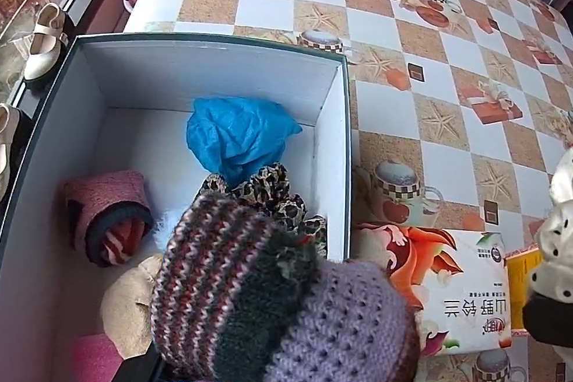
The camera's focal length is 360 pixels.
[INFO] 3D dist the beige plush at x=124, y=308 to the blue cloth at x=234, y=135 (cm): 14
[INFO] the blue cloth at x=234, y=135_width (cm): 8
